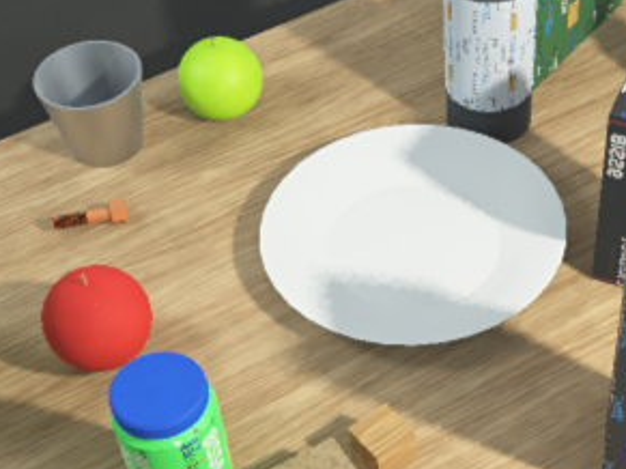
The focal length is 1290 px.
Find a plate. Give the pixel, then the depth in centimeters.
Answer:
[414, 235], 106.1 centimeters

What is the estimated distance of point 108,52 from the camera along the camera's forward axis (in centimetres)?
115.9

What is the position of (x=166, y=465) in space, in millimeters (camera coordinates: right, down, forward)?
(-93, 147, 820)

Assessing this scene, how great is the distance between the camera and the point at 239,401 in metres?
0.96

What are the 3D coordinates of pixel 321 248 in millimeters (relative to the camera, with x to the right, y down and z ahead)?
(7, 12, 1058)

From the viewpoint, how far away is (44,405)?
97.9cm

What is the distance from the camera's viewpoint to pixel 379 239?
106.1cm

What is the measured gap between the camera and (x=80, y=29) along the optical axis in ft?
4.66

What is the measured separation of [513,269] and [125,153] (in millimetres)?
363

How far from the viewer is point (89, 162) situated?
1156 mm

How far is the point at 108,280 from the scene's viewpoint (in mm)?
962

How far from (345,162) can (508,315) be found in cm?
22.5

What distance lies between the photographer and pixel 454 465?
904 mm

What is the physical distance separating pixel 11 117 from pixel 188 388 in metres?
0.71
